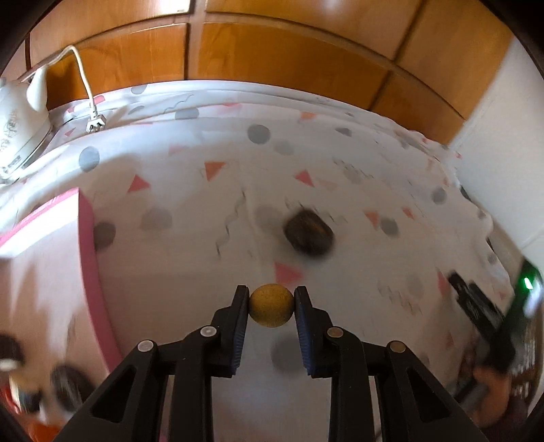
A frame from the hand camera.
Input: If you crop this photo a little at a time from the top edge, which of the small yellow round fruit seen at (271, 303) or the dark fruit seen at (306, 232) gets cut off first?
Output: the dark fruit
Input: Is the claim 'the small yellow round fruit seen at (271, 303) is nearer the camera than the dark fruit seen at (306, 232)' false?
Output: no
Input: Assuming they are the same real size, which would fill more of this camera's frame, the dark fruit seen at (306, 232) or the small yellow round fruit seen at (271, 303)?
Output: the small yellow round fruit
